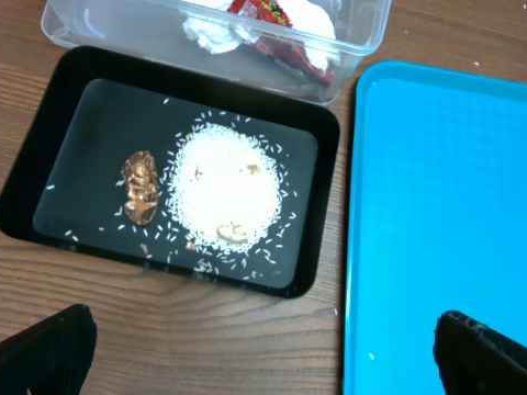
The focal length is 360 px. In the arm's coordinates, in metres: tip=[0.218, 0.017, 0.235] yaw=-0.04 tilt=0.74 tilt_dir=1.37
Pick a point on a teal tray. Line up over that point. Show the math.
Teal tray: at (483, 234)
Where the gripper would land: (227, 304)
Gap right in the picture ≈ 0.269 m
Gap up in the picture ≈ 0.072 m
Picture right, in the arm's axes = (cos(yaw), sin(yaw)) = (cos(-0.04), sin(-0.04)) = (0.999, -0.040)
Picture up, in the arm's axes = (-sin(yaw), cos(yaw)) = (0.040, 0.999)
Move = gap right × picture right + gap up × picture up = 0.269 × (0.999, -0.040) + 0.072 × (0.040, 0.999) = (0.272, 0.061) m
Target = tip + move = (0.218, 0.017) + (0.272, 0.061) = (0.490, 0.078) m
Length of the move = √(0.272² + 0.061²) = 0.279 m
Lined up to begin with (within 0.02 m)? 0.279 ≥ 0.02, so no
